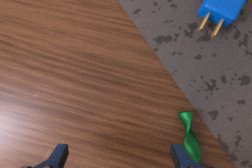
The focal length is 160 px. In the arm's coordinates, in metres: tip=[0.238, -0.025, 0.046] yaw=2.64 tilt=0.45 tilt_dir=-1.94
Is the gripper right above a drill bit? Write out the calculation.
Drill bit: pixel (190, 138)
Going straight down, the gripper lands at: (120, 142)
Gap right in the picture ≈ 0.062 m
Gap up in the picture ≈ 0.006 m
Picture right, in the arm's axes = (cos(yaw), sin(yaw)) = (cos(2.64), sin(2.64)) = (-0.877, 0.481)
Picture up, in the arm's axes = (-sin(yaw), cos(yaw)) = (-0.481, -0.877)
Move = gap right · picture right + gap up · picture up = 0.062 · (-0.877, 0.481) + 0.006 · (-0.481, -0.877) = (-0.057, 0.025) m
Target = tip + move = (0.238, -0.025) + (-0.057, 0.025) = (0.181, 0.000) m
Distance to move = √((-0.057)² + 0.025²) = 0.062 m
Lined up (within 0.02 m)? 0.062 ≥ 0.02, so no
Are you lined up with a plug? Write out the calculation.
Plug: pixel (223, 4)
Going straight down, the gripper lands at: (120, 142)
Gap right in the picture ≈ 0.087 m
Gap up in the picture ≈ 0.120 m
Picture right, in the arm's axes = (cos(yaw), sin(yaw)) = (cos(2.64), sin(2.64)) = (-0.877, 0.481)
Picture up, in the arm's axes = (-sin(yaw), cos(yaw)) = (-0.481, -0.877)
Move = gap right · picture right + gap up · picture up = 0.087 · (-0.877, 0.481) + 0.120 · (-0.481, -0.877) = (-0.134, -0.063) m
Target = tip + move = (0.238, -0.025) + (-0.134, -0.063) = (0.104, -0.088) m
Distance to move = √((-0.134)² + (-0.063)²) = 0.148 m
Lined up (within 0.02 m)? 0.148 ≥ 0.02, so no
